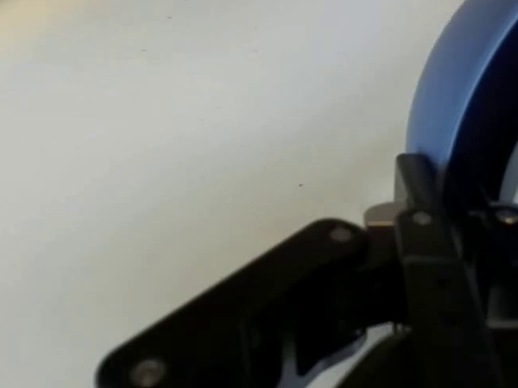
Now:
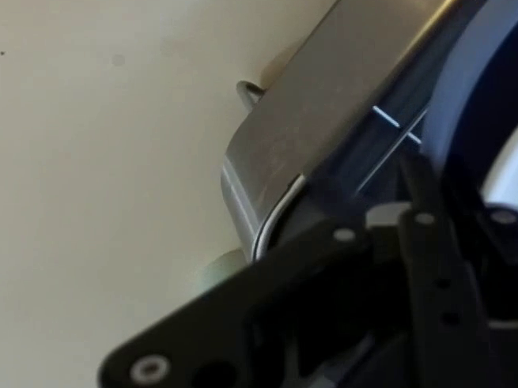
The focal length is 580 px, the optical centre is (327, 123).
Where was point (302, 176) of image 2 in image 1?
out of view
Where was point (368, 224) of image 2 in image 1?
on the gripper
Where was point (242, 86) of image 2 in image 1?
hidden
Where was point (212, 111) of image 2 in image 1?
hidden
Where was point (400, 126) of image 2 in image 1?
out of view
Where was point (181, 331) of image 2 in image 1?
on the gripper
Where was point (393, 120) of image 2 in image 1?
out of view
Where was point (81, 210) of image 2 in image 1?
hidden
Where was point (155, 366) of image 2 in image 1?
on the gripper
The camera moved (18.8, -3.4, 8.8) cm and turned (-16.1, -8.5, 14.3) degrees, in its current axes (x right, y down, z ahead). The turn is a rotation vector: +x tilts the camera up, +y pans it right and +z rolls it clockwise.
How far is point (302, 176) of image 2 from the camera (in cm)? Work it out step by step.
Match in image 1: out of view, so can't triangulate
Estimated depth: about 21.0 cm
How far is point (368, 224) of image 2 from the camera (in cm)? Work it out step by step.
Match in image 1: it moves with the camera, so can't triangulate
Estimated depth: about 13.5 cm
